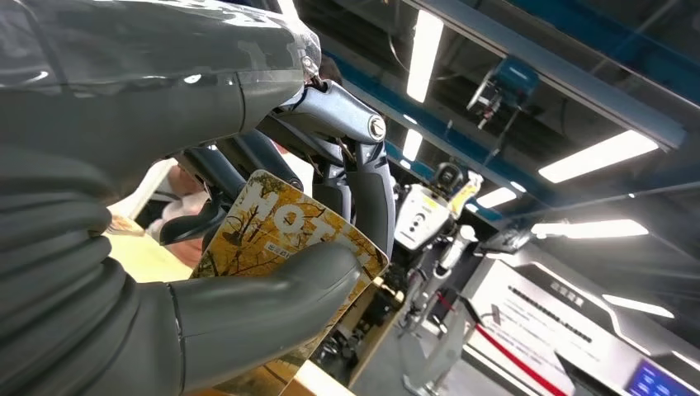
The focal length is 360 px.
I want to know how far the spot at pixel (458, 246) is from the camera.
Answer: 2.269 m
